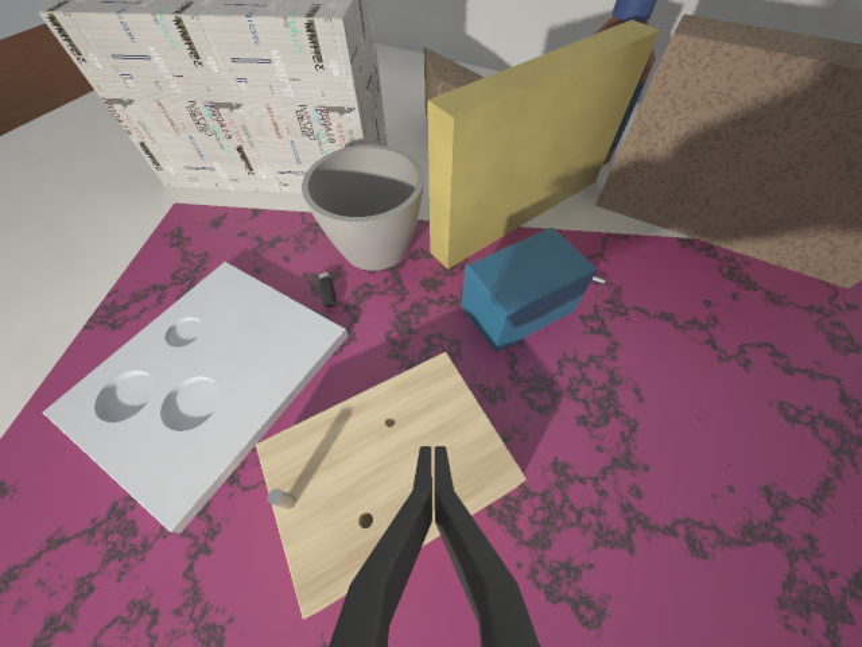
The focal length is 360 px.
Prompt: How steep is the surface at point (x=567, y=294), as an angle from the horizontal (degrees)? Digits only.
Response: 90

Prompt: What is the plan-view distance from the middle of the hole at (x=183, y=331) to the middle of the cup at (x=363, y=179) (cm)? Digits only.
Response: 16

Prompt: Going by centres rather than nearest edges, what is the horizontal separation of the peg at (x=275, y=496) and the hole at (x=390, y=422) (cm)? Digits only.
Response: 6

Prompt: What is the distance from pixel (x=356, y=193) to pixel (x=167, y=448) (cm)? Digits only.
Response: 23

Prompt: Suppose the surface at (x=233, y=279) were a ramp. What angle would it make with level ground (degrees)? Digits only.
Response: 0

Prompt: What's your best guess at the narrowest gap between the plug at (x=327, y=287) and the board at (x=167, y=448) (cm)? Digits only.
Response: 1

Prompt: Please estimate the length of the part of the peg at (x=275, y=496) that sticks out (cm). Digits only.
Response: 2

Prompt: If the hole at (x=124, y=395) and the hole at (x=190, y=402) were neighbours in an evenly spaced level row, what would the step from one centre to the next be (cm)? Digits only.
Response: 5

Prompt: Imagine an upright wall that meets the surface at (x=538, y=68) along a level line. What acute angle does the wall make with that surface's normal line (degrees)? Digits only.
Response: 0

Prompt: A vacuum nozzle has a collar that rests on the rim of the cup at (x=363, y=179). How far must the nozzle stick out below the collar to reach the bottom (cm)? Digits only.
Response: 6

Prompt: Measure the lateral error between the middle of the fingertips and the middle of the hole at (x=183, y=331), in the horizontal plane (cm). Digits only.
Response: 21

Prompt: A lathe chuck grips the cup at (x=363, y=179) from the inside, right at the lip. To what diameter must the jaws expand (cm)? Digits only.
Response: 8

